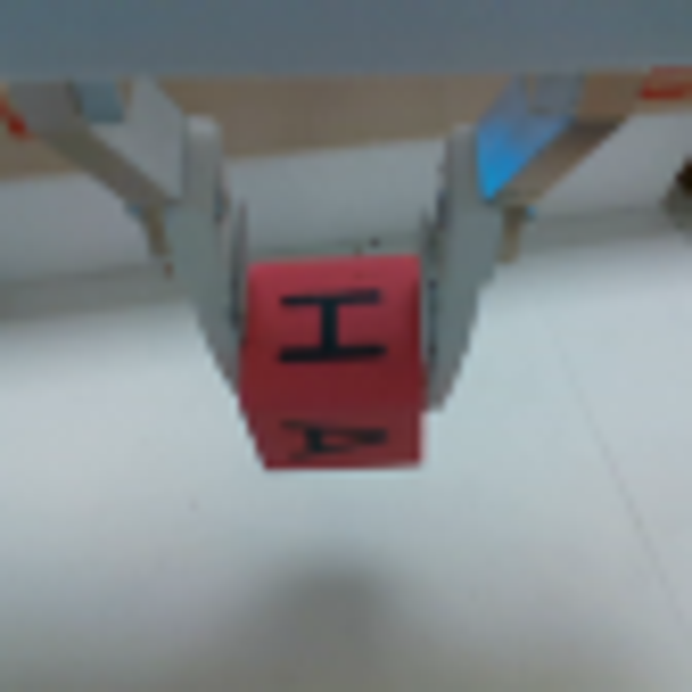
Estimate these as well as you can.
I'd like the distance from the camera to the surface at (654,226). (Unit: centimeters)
The camera depth at the surface at (654,226) is 36.5 cm.

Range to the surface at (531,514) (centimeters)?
The surface at (531,514) sits 28.3 cm from the camera.

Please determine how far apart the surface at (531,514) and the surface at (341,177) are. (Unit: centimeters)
Going straight from the surface at (531,514) to the surface at (341,177) covers 13.5 cm.

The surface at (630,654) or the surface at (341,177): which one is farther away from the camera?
From the camera's viewpoint, the farther of the surface at (630,654) and the surface at (341,177) is the surface at (341,177).

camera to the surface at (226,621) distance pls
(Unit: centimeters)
From the lens, the surface at (226,621) is about 25.5 cm away.

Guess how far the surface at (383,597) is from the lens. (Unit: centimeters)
In this image, the depth of the surface at (383,597) is roughly 26.3 cm.

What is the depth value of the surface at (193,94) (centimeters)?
The camera is separated from the surface at (193,94) by 24.2 cm.

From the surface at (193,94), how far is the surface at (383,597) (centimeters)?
Between the surface at (193,94) and the surface at (383,597), the distance is 15.7 cm.

